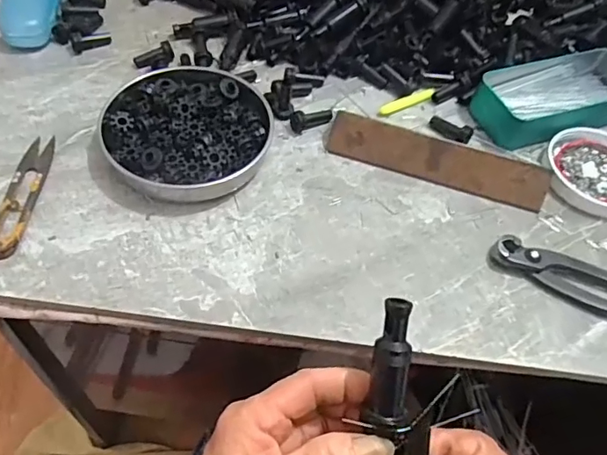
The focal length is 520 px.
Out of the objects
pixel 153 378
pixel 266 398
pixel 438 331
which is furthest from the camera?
pixel 153 378

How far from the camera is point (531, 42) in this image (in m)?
0.568

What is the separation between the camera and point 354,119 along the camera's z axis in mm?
453

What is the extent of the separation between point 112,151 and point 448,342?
29.1 cm

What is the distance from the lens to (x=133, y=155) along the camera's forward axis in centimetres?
40.0

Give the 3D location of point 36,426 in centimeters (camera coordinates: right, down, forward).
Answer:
(-53.1, 39.6, 100.1)

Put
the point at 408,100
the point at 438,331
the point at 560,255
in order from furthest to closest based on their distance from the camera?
1. the point at 408,100
2. the point at 560,255
3. the point at 438,331

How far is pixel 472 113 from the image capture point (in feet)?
1.663

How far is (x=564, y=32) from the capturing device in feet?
1.880

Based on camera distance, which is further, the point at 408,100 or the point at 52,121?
the point at 408,100

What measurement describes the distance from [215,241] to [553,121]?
32.2 cm

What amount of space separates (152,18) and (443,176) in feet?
1.146

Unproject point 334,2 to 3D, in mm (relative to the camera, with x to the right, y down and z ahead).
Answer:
(31, -231, 539)

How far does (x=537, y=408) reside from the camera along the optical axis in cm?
116.0

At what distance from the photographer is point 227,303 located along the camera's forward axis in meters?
0.363

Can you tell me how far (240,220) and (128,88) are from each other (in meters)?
0.161

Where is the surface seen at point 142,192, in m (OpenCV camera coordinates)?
(-0.129, -0.028, 0.411)

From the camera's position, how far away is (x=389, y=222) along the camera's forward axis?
0.422 meters

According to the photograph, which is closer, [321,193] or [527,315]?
[527,315]

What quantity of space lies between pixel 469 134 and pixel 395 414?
0.953ft

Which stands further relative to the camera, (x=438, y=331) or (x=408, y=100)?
(x=408, y=100)

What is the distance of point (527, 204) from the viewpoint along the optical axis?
17.49 inches

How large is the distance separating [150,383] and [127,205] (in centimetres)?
75.9
